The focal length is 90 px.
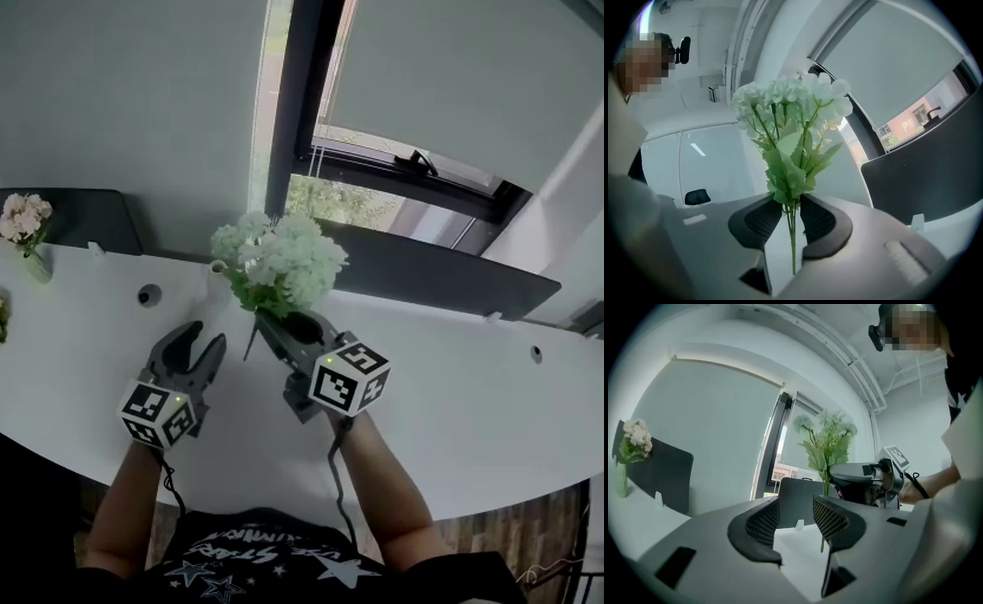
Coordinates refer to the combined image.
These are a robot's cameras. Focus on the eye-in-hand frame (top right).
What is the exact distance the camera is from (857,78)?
32.5 cm

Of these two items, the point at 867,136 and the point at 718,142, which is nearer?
the point at 867,136

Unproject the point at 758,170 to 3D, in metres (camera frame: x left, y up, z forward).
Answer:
(0.595, -0.358, 1.373)

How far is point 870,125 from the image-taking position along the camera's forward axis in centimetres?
38.1

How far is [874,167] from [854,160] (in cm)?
24.2

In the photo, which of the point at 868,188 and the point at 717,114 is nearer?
the point at 868,188

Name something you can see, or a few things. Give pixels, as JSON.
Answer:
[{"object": "stems", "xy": [792, 232]}]

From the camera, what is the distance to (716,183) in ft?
3.316

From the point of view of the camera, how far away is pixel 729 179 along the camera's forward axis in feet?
3.718

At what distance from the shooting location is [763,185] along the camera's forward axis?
4.278 feet

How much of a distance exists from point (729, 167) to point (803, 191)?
1.546 metres

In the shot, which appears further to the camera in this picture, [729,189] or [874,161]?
[729,189]

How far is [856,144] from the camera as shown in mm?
458

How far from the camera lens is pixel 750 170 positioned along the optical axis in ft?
4.350

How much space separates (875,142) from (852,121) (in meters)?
0.177

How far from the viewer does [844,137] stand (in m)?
0.434

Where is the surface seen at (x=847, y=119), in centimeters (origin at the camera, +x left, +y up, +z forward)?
(-32.0, 17.5, 46.9)

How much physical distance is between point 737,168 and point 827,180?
52.76 inches
